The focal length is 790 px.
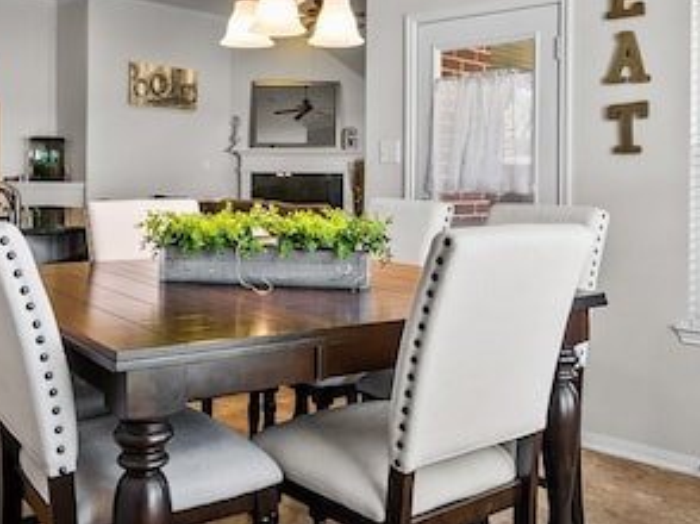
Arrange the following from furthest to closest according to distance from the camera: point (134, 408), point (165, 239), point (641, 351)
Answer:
point (641, 351), point (165, 239), point (134, 408)

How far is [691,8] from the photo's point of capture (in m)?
3.14

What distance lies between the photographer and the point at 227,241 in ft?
6.97

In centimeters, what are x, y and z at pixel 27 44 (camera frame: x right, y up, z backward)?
(-388, 262, -897)

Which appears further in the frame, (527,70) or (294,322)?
(527,70)

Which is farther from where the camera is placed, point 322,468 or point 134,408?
point 322,468

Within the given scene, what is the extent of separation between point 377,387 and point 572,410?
0.67 metres

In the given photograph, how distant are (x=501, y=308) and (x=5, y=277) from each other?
919mm

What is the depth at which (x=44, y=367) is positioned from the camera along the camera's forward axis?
4.62ft

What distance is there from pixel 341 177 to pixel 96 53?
3506 mm

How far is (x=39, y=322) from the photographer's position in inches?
55.2

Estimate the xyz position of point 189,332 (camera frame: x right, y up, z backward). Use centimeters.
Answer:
(-32, -13, -155)

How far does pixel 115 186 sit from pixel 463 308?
27.4 feet

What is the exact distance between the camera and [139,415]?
4.57ft

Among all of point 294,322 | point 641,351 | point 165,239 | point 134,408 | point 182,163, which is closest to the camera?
point 134,408

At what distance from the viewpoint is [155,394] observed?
141cm

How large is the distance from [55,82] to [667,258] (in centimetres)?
799

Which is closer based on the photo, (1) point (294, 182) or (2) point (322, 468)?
(2) point (322, 468)

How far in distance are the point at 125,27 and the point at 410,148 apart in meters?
6.30

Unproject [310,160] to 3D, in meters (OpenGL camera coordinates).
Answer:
(-0.54, 1.36, -10.35)

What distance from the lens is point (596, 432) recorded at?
358 centimetres

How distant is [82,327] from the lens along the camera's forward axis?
1557 mm

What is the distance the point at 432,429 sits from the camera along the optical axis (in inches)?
61.0
